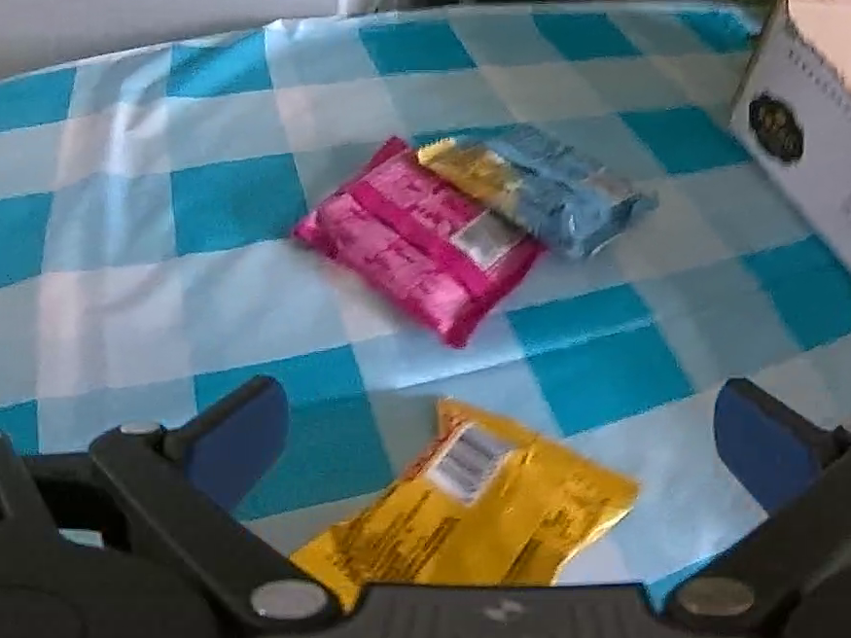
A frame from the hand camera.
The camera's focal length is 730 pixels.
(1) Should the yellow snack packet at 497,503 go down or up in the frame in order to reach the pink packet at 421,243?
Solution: up
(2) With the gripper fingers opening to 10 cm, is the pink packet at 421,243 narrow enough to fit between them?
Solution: yes
